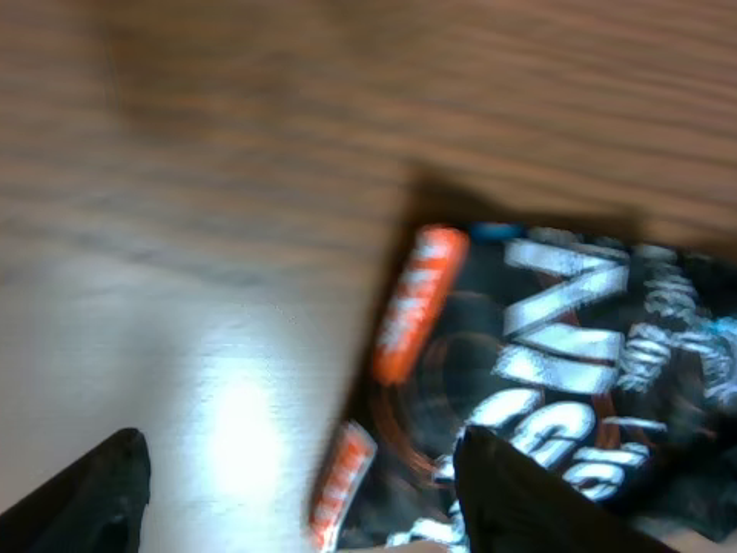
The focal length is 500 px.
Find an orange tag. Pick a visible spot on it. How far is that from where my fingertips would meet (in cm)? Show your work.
Where the fingertips would meet: pixel (299, 454), depth ≈ 9.5 cm
Orange tag: pixel (441, 248), depth ≈ 17.6 cm
Ahead = object depth - fingertip depth = 17.6 - 9.5 = 8.1 cm
Right of the fingertips ≈ 4.9 cm
Down from the fingertips ≈ -4.4 cm
Straight-line distance = √(ahead² + right² + down²) = √(8.1² + 4.9² + (-4.4)²) = 10.4 cm
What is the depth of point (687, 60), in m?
0.200
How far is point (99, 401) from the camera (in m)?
0.199
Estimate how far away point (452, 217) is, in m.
0.203
